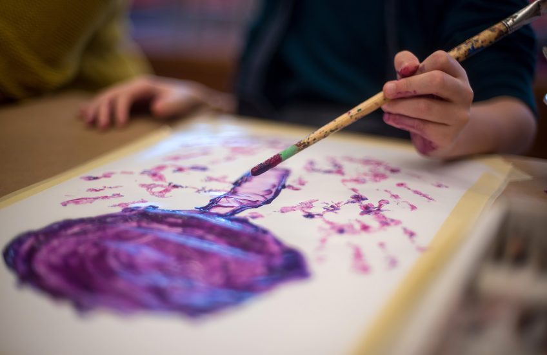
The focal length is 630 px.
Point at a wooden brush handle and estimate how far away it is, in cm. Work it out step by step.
Location: (382, 99)
Edges: (297, 146), (506, 26)
Apparent span = √((506 - 297)² + (146 - 26)²) = 241 px
Physical span ≈ 17.0 cm
Depth = focal length × physical span / apparent span = 630 × 17.0 / 241 = 44.4 cm
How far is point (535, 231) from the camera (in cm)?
40.5
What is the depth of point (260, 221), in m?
0.406
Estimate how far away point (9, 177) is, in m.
0.466
